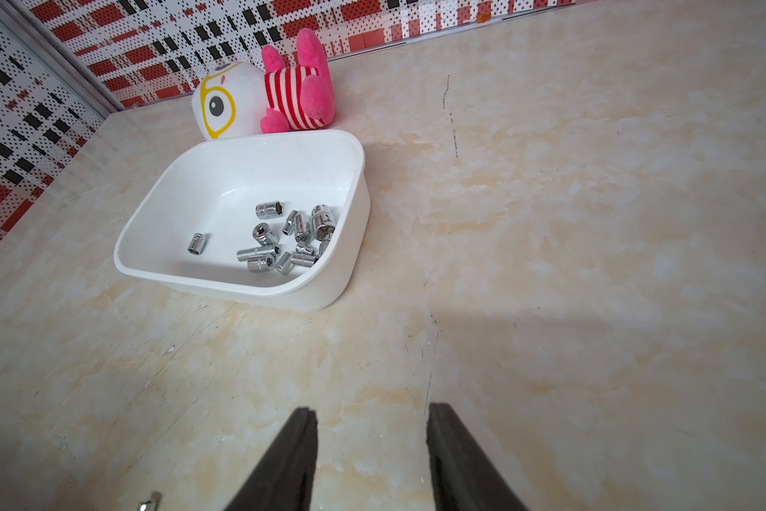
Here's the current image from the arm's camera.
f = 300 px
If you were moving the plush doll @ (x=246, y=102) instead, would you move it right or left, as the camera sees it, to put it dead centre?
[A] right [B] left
A
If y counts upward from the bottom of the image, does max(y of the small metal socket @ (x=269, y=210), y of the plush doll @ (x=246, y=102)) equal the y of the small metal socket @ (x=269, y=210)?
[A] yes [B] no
B
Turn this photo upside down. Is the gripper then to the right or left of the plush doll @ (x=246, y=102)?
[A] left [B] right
A
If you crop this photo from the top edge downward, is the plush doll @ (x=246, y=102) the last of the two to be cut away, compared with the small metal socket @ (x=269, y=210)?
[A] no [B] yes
A
